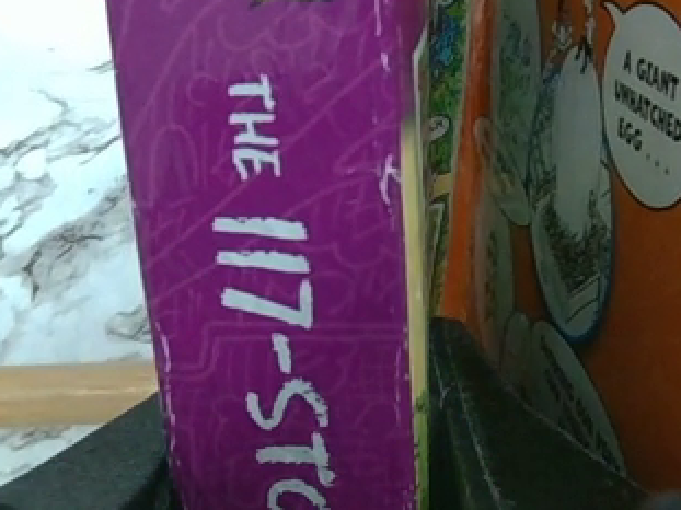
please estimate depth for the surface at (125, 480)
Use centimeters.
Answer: 8.5
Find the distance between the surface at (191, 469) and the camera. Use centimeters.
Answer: 8.8
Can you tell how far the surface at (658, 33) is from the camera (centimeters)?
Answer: 9.6
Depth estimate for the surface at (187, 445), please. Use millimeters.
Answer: 87
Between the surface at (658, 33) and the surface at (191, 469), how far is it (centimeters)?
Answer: 6.4
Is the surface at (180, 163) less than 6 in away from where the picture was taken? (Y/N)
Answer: Y
